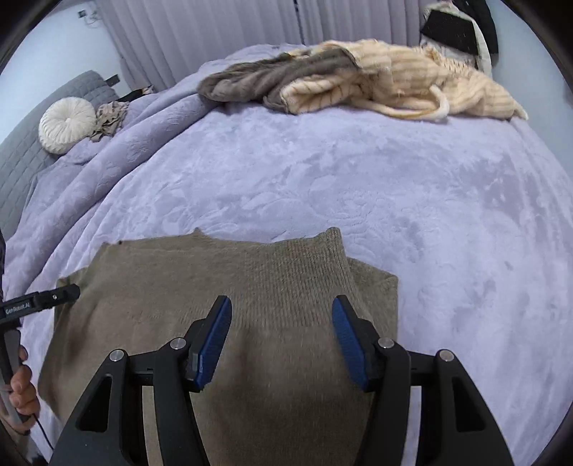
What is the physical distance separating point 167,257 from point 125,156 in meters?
0.319

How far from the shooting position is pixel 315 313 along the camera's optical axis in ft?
0.488

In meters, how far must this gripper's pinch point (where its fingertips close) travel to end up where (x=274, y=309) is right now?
0.032

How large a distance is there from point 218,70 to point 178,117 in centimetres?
50.8

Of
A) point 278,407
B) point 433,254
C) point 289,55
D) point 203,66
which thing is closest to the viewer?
point 278,407

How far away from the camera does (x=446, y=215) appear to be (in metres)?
0.169

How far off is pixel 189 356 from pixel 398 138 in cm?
29.5

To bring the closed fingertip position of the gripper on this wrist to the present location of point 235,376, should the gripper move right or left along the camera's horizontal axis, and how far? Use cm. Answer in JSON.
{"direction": "left", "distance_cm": 3.3}

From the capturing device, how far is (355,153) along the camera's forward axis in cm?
22.3

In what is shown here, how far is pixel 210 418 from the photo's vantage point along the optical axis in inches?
4.68

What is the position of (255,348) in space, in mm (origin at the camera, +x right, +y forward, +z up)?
(-18, 145, -73)

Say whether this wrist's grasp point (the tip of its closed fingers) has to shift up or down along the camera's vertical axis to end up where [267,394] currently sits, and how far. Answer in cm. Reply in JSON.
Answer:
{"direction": "down", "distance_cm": 6.3}

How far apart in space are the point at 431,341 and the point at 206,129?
46.8 centimetres

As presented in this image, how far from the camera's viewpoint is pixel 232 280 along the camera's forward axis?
0.595ft

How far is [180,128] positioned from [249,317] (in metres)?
0.457

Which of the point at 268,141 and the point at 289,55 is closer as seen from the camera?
the point at 268,141

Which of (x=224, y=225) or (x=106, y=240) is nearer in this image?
(x=224, y=225)

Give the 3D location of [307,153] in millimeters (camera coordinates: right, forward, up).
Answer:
(31, 244, 108)

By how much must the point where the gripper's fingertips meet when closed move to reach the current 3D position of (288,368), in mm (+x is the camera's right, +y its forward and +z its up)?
(4, 3, -46)

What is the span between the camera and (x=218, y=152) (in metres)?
0.306

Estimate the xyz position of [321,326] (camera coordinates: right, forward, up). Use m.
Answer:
(0.028, 0.143, -0.055)

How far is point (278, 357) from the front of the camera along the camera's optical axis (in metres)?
0.138

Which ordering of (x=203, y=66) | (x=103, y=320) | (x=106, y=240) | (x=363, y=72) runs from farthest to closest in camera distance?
(x=203, y=66)
(x=106, y=240)
(x=363, y=72)
(x=103, y=320)

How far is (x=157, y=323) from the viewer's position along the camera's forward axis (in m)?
0.171

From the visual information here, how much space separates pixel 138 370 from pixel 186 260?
15.3 centimetres

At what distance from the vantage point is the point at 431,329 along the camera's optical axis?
0.129 m
